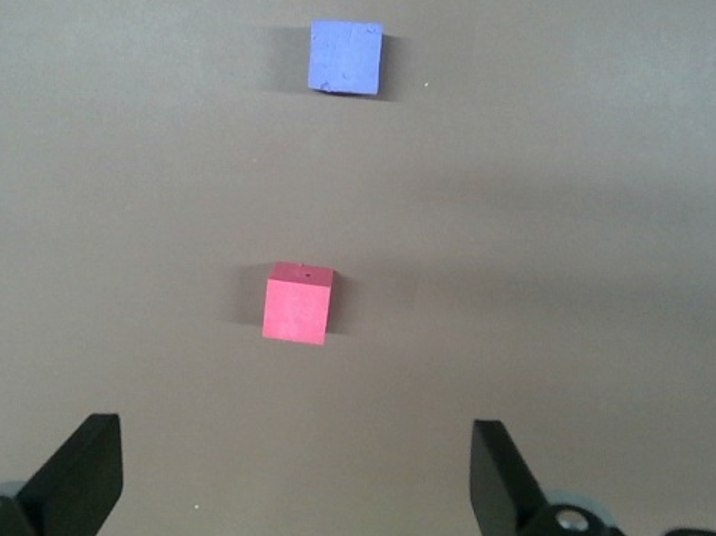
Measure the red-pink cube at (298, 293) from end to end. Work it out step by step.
Real span ≈ 7.4 cm
Endpoints: (292, 340), (302, 265)
Span in the image = √((302 − 292)² + (340 − 265)²) = 76 px
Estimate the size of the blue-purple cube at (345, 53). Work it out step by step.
Real span ≈ 5.9 cm
Endpoints: (343, 92), (348, 21)
Span in the image = √((348 − 343)² + (92 − 21)²) = 71 px
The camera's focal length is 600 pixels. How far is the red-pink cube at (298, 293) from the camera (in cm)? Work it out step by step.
Distance from the camera = focal length × real span ÷ span in the image = 600 × 7.4 ÷ 76 = 58.4 cm
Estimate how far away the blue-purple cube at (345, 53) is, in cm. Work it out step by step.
Distance from the camera = focal length × real span ÷ span in the image = 600 × 5.9 ÷ 71 = 49.9 cm
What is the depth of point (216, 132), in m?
0.590
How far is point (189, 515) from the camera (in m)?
0.684
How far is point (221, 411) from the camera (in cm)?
65.4
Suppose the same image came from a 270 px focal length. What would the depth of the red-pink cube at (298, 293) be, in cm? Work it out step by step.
Distance from the camera = focal length × real span ÷ span in the image = 270 × 7.4 ÷ 76 = 26.3 cm
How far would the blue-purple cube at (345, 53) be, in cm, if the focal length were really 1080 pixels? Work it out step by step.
Distance from the camera = focal length × real span ÷ span in the image = 1080 × 5.9 ÷ 71 = 89.7 cm
